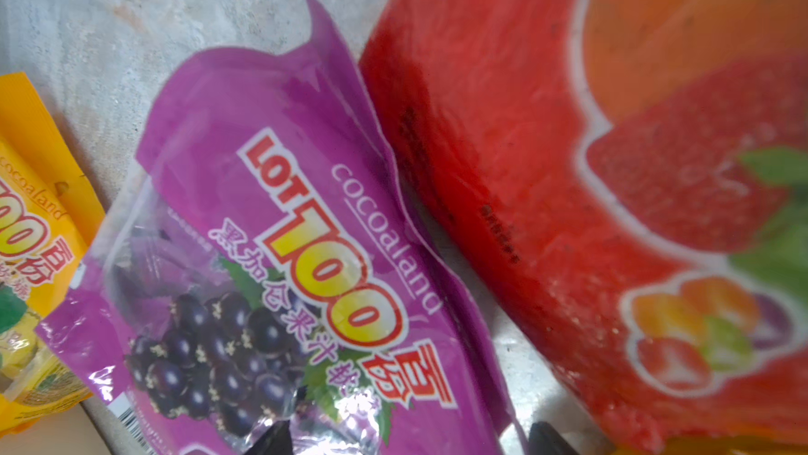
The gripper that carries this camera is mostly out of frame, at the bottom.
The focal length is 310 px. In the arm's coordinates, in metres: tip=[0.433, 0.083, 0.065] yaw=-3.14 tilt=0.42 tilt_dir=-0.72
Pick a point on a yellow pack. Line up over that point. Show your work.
Yellow pack: pixel (52, 245)
Going straight down, the gripper lands at: (417, 439)
Error right in the picture ≈ -0.222 m
Error up in the picture ≈ 0.042 m
Picture right, in the arm's axes = (cos(yaw), sin(yaw)) = (cos(-3.14), sin(-3.14)) = (-1.000, -0.002)
Picture up, in the arm's axes = (-sin(yaw), cos(yaw)) = (0.002, -1.000)
Move = error right × picture right + error up × picture up = -0.222 × (-1.000, -0.002) + 0.042 × (0.002, -1.000) = (0.222, -0.042) m
Goal = tip + move = (0.433, 0.083) + (0.222, -0.042) = (0.655, 0.041) m
Length of the move = √(0.222² + (-0.042)²) = 0.226 m
Lined up before moving (within 0.02 m)? 0.226 ≥ 0.02, so no
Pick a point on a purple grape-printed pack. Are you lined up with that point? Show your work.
Purple grape-printed pack: pixel (265, 296)
Going straight down, the gripper lands at: (417, 439)
Error right in the picture ≈ -0.045 m
Error up in the picture ≈ 0.041 m
Picture right, in the arm's axes = (cos(yaw), sin(yaw)) = (cos(-3.14), sin(-3.14)) = (-1.000, -0.002)
Picture up, in the arm's axes = (-sin(yaw), cos(yaw)) = (0.002, -1.000)
Move = error right × picture right + error up × picture up = -0.045 × (-1.000, -0.002) + 0.041 × (0.002, -1.000) = (0.045, -0.041) m
Goal = tip + move = (0.433, 0.083) + (0.045, -0.041) = (0.478, 0.042) m
Length of the move = √(0.045² + (-0.041)²) = 0.061 m
Lined up (within 0.02 m)? 0.061 ≥ 0.02, so no
